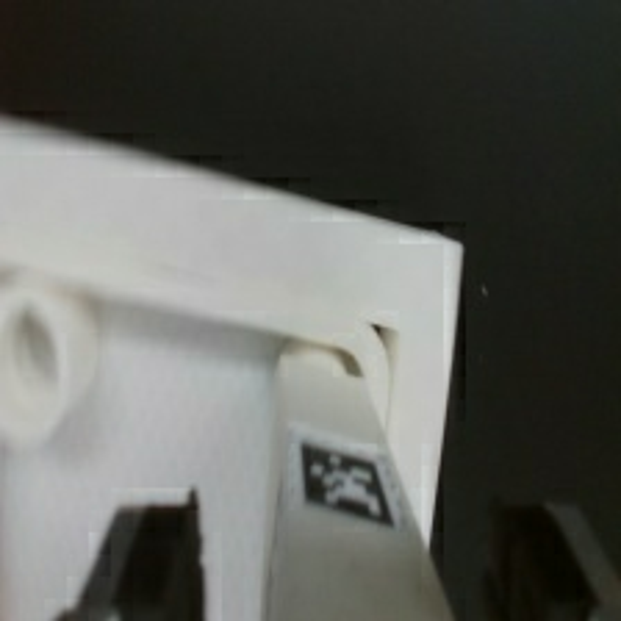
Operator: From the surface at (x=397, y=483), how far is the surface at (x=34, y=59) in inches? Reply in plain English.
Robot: About 6.3 inches apart.
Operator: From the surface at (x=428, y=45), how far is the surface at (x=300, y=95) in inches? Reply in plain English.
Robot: About 2.1 inches apart.
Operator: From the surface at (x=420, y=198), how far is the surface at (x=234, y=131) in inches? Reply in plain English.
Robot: About 3.0 inches apart.
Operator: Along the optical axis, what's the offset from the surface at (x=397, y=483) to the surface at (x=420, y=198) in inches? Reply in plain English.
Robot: The surface at (x=420, y=198) is farther by 2.9 inches.
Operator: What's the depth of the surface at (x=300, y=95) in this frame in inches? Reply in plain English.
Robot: It's roughly 6.8 inches from the lens.
